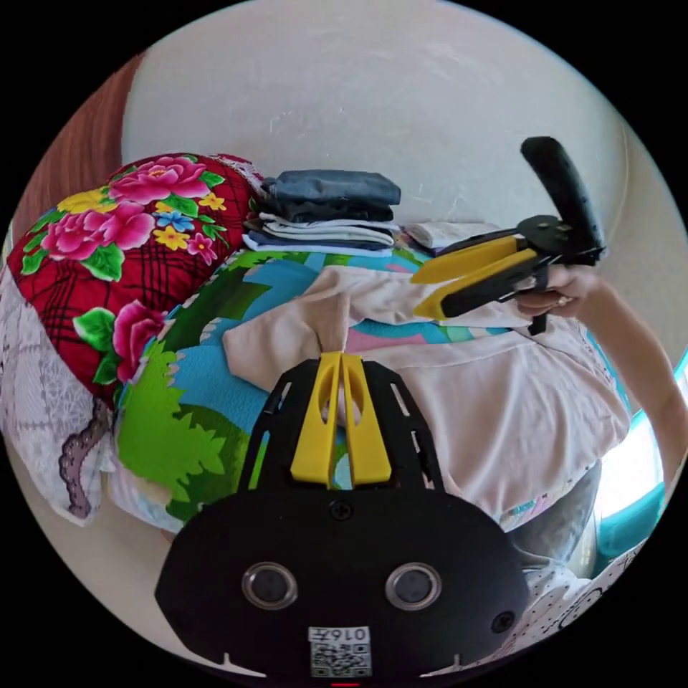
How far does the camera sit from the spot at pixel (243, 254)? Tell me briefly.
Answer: Approximately 21.2 inches.
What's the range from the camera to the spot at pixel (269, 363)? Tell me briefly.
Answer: About 10.6 inches from the camera.
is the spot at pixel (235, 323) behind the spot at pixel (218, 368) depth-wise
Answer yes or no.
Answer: yes
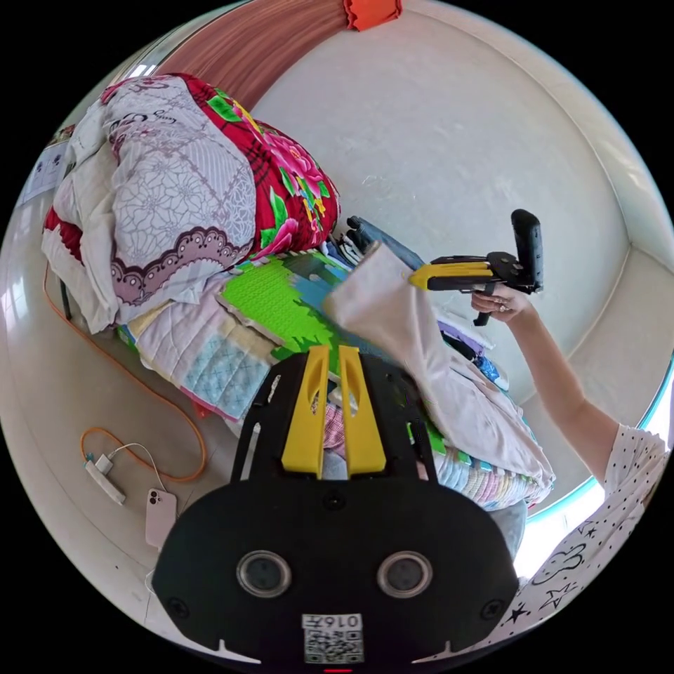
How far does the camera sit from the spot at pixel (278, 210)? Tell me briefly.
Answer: Approximately 11.6 inches.
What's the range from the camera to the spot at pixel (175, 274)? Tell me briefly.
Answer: About 6.2 inches from the camera.
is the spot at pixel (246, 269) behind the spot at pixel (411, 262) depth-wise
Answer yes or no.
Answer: no
